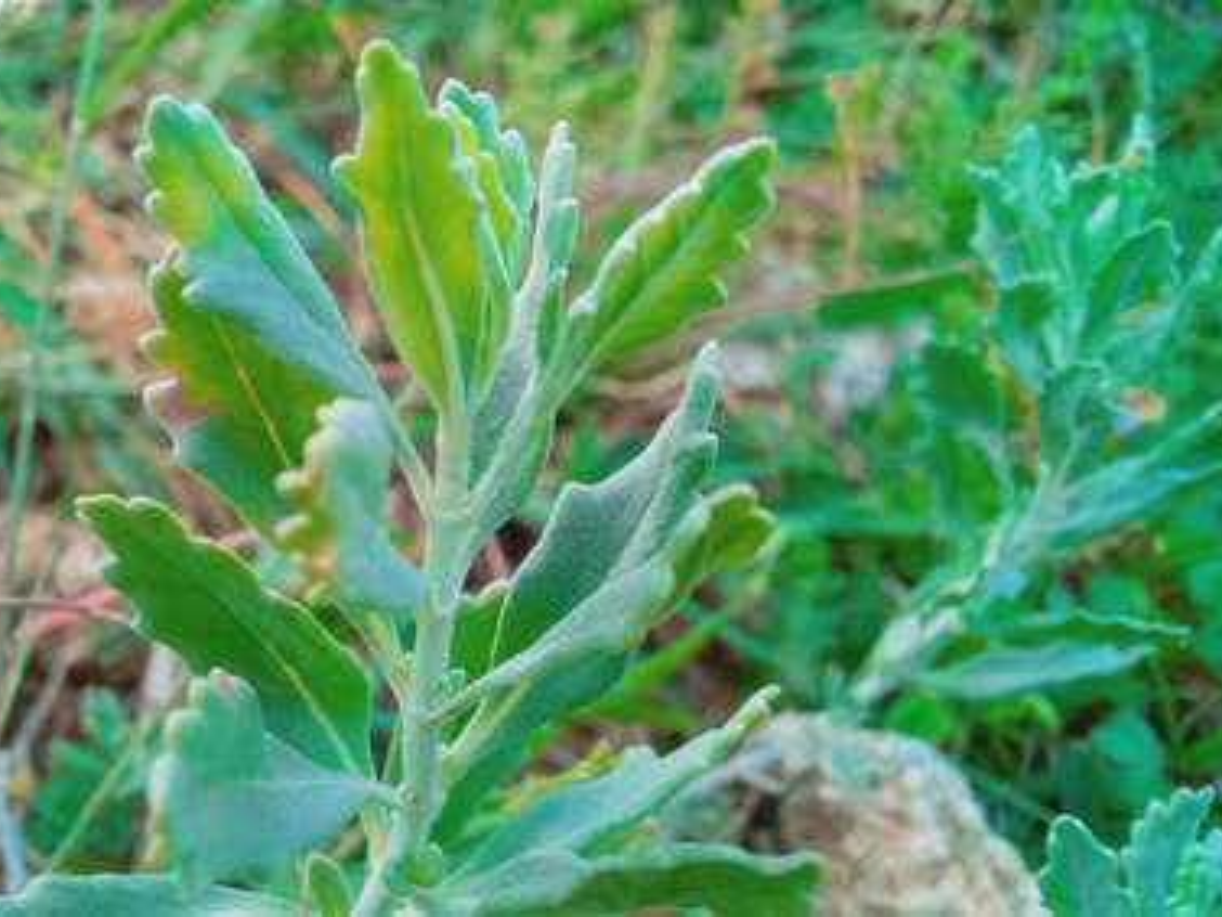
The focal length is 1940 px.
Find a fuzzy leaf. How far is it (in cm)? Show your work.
Location: (528, 352)
Endpoints: (492, 534), (563, 125)
Apparent size = √((563 - 492)² + (534 - 125)²) = 415 px
Actual size ≈ 4.7 cm
Distance = focal length · actual size / apparent size = 1940 · 4.7 / 415 = 22.0 cm
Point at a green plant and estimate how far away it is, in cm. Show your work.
Location: (1054, 427)
Endpoints: (989, 694), (1145, 121)
Apparent size = √((1145 - 989)² + (694 - 121)²) = 594 px
Actual size ≈ 9.6 cm
Distance = focal length · actual size / apparent size = 1940 · 9.6 / 594 = 31.4 cm
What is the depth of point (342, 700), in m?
0.23
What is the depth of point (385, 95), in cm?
19.5
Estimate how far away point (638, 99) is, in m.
0.44
